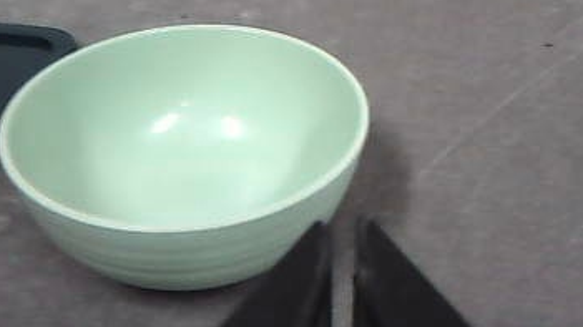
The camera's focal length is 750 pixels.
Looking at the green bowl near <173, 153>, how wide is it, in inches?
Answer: about 4.8 in
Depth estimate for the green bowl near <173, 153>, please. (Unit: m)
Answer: about 0.349 m
